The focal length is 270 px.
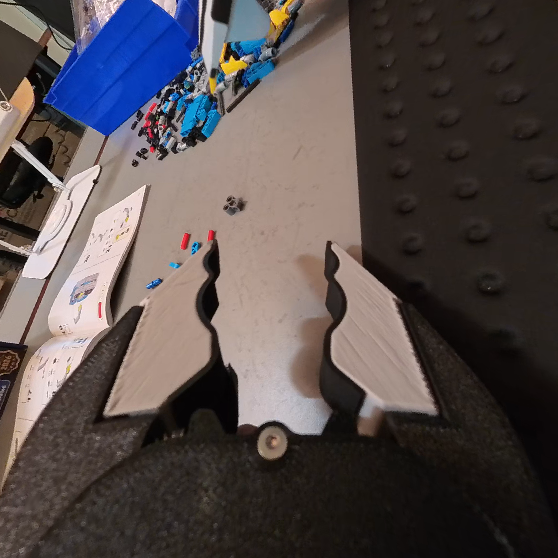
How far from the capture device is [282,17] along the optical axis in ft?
0.93

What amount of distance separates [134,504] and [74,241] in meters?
0.50

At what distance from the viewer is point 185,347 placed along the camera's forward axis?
76mm

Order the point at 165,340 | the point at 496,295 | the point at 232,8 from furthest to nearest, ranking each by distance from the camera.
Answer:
the point at 232,8 → the point at 496,295 → the point at 165,340

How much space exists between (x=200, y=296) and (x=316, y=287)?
85 millimetres

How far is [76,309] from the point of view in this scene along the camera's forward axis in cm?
30.2

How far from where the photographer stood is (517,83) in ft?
0.39

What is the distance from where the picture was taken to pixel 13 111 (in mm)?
365

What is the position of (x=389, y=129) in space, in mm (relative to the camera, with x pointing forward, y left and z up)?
(146, -61, 83)

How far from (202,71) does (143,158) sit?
0.15 m

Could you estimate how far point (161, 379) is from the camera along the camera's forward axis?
2.67 inches

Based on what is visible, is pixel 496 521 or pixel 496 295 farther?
pixel 496 295

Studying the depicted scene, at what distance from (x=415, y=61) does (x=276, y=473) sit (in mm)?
207

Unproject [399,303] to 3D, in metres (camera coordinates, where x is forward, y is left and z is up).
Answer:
(0.093, -0.041, -0.008)

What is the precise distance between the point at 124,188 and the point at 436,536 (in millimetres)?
460

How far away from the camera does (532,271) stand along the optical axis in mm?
95

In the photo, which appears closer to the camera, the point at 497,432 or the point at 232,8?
the point at 497,432

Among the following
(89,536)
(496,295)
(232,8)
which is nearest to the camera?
(89,536)

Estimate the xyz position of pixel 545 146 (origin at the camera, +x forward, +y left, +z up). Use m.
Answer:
(0.105, -0.105, 0.052)

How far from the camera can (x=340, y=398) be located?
0.244 ft

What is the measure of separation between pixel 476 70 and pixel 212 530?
199mm

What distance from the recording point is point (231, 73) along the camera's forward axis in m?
0.31

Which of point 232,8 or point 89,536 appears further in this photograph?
point 232,8
